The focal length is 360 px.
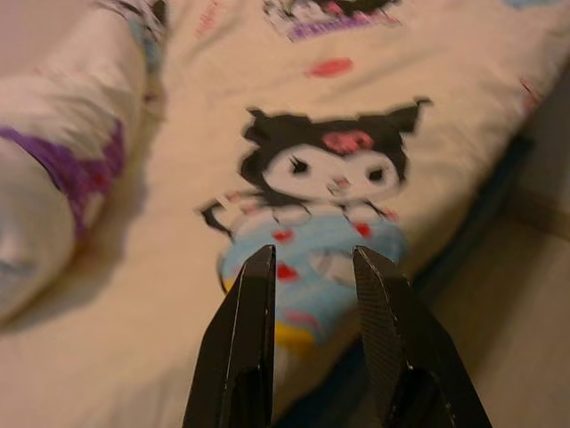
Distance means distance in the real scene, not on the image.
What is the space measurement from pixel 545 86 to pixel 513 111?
81 millimetres

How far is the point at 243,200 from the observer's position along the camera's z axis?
0.288 m

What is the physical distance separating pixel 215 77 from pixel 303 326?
41.5 centimetres

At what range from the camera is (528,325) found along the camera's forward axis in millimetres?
728

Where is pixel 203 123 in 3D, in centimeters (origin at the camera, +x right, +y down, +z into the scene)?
(-9.4, -9.9, 41.6)

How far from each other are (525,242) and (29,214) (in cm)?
92.5

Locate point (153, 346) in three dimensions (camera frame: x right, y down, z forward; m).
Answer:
(-0.072, 0.074, 0.197)

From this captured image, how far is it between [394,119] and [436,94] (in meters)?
0.071

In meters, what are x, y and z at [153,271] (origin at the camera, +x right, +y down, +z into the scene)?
(-0.088, 0.041, 0.242)

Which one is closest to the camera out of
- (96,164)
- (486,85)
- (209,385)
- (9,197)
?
(209,385)

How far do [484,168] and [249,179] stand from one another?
0.218m

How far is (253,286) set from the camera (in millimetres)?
85

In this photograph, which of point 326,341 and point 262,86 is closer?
point 326,341

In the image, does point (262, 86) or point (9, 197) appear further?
point (262, 86)

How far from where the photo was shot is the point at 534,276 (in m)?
0.773

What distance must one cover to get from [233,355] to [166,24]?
669 mm

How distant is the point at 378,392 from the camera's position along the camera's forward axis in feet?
0.270

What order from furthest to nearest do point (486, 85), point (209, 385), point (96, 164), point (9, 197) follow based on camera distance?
1. point (486, 85)
2. point (96, 164)
3. point (9, 197)
4. point (209, 385)

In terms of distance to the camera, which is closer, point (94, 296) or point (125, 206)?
point (94, 296)

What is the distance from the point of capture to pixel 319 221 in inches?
10.17

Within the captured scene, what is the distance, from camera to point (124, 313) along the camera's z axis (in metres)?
0.218

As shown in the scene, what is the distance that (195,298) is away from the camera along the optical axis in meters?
0.218

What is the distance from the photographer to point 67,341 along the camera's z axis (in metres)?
0.206
